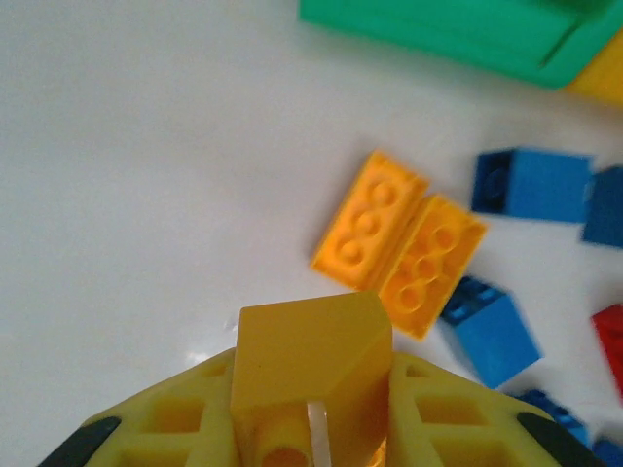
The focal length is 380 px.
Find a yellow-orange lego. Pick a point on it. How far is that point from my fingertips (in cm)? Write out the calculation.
Where the fingertips would meet: at (318, 375), depth ~ 9.4 cm
Yellow-orange lego: at (318, 350), depth ~ 7.3 cm
Ahead = object depth - fingertip depth = 7.3 - 9.4 = -2.1 cm
Right of the fingertips ~ 0.0 cm
Down from the fingertips ~ -1.2 cm
Distance = sqrt(ahead**2 + right**2 + down**2) = sqrt((-2.1)**2 + 0.0**2 + (-1.2)**2) = 2.4 cm
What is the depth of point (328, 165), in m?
0.188
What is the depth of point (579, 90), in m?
0.167
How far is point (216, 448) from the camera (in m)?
0.055
